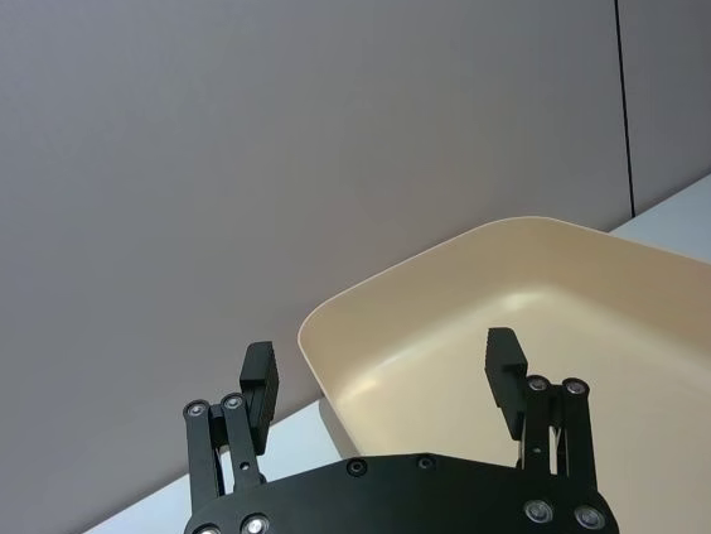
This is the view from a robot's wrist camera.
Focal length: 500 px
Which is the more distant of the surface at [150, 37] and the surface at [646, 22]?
surface at [646, 22]
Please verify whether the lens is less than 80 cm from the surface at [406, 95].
yes
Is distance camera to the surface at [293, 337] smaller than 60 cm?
yes
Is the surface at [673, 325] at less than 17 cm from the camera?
no
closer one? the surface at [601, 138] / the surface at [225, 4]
surface at [225, 4]
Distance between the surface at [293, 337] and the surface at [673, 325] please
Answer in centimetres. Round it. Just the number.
28
